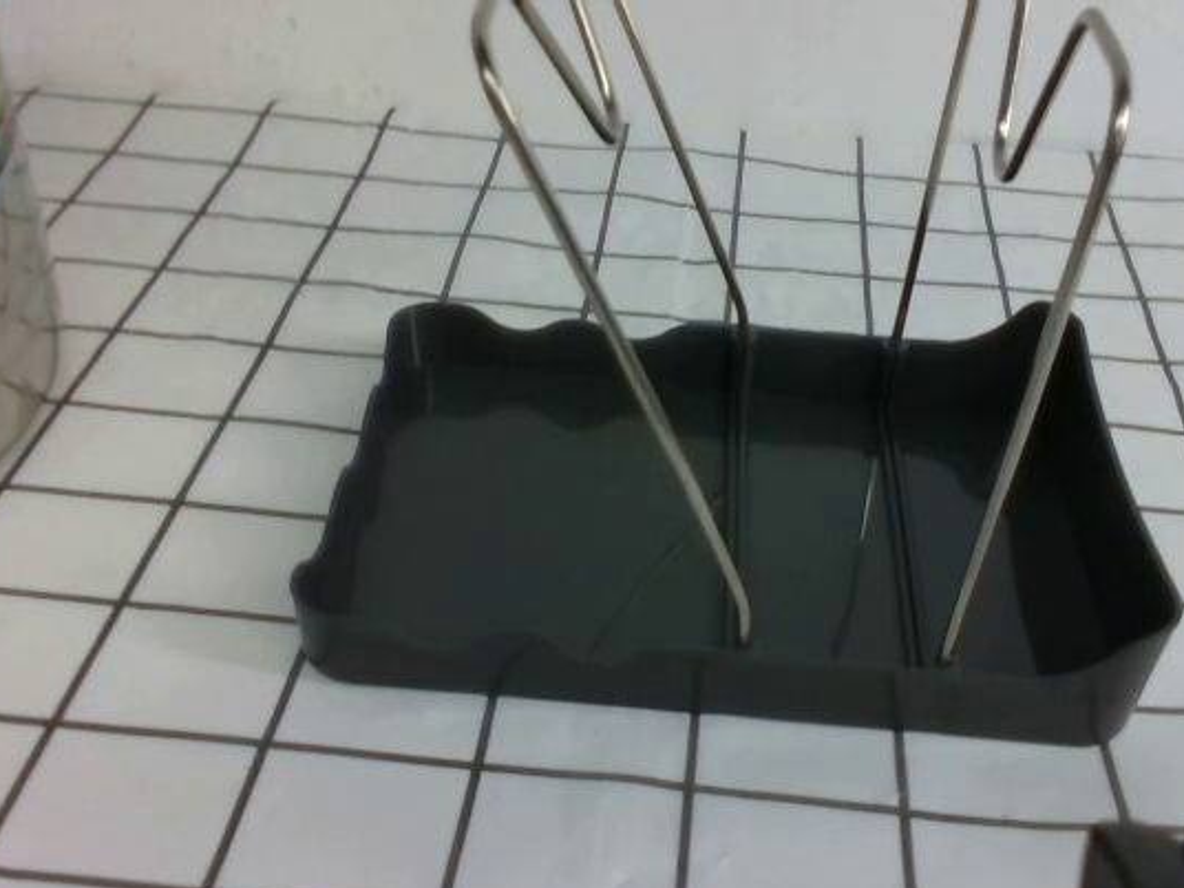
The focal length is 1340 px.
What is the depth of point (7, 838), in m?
0.28
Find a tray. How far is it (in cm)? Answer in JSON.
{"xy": [511, 551], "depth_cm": 35.3}
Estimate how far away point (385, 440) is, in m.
0.38
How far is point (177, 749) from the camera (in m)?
0.30
